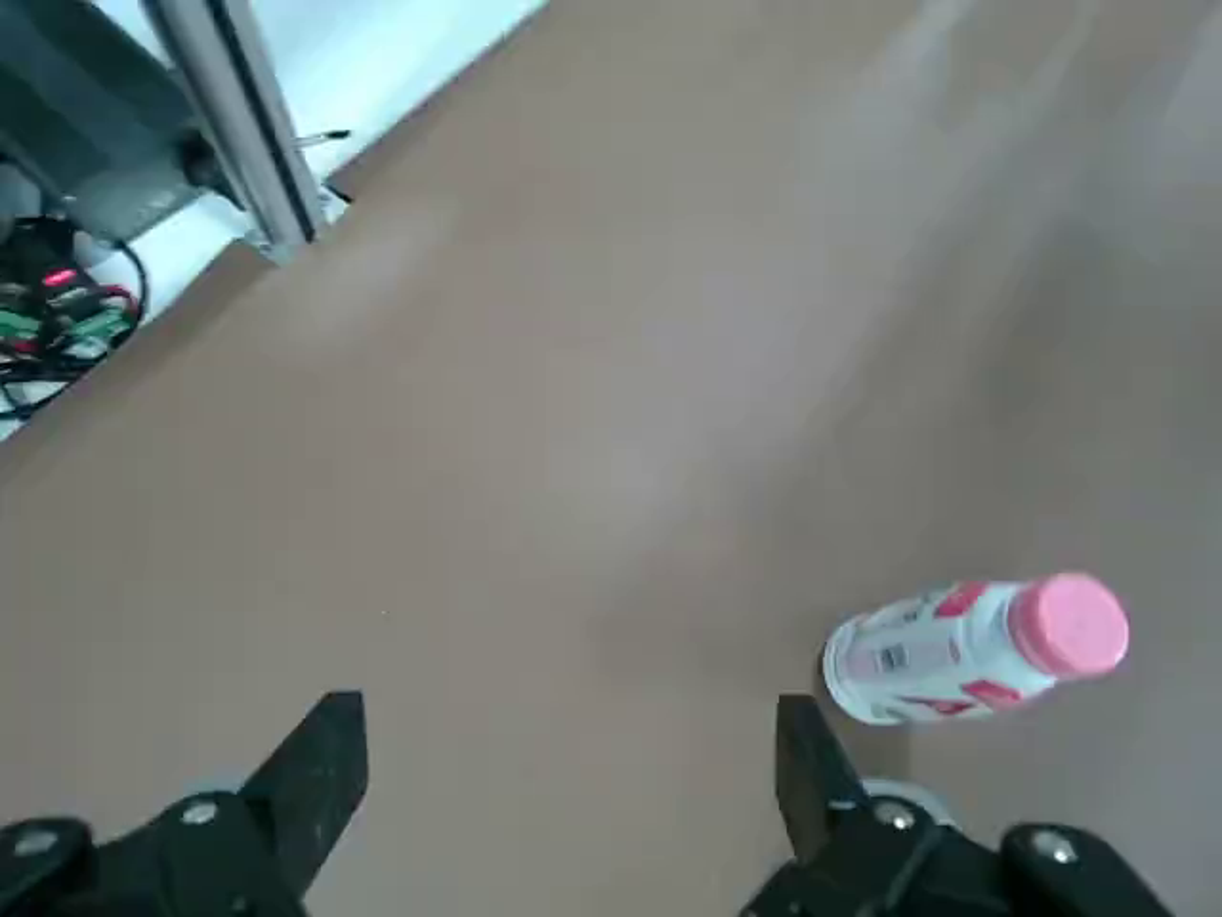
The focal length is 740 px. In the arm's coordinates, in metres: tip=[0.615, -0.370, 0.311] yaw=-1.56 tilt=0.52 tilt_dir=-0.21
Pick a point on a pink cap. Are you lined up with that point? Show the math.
Pink cap: at (1066, 619)
Going straight down, the gripper lands at: (546, 745)
Offset right in the image ≈ 0.201 m
Offset up in the image ≈ 0.042 m
Image right, in the arm's axes = (cos(yaw), sin(yaw)) = (cos(-1.56), sin(-1.56)) = (0.011, -1.000)
Image up, in the arm's axes = (-sin(yaw), cos(yaw)) = (1.000, 0.011)
Move = offset right · image right + offset up · image up = 0.201 · (0.011, -1.000) + 0.042 · (1.000, 0.011) = (0.044, -0.201) m
Goal = tip + move = (0.615, -0.370) + (0.044, -0.201) = (0.659, -0.571) m
Length of the move = √(0.044² + (-0.201)²) = 0.206 m
Lined up (within 0.02 m)? 0.206 ≥ 0.02, so no
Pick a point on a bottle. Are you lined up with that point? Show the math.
Bottle: at (965, 650)
Going straight down, the gripper lands at: (546, 745)
Offset right in the image ≈ 0.183 m
Offset up in the image ≈ 0.037 m
Image right, in the arm's axes = (cos(yaw), sin(yaw)) = (cos(-1.56), sin(-1.56)) = (0.011, -1.000)
Image up, in the arm's axes = (-sin(yaw), cos(yaw)) = (1.000, 0.011)
Move = offset right · image right + offset up · image up = 0.183 · (0.011, -1.000) + 0.037 · (1.000, 0.011) = (0.039, -0.183) m
Goal = tip + move = (0.615, -0.370) + (0.039, -0.183) = (0.654, -0.553) m
Length of the move = √(0.039² + (-0.183)²) = 0.187 m
Lined up (within 0.02 m)? 0.187 ≥ 0.02, so no
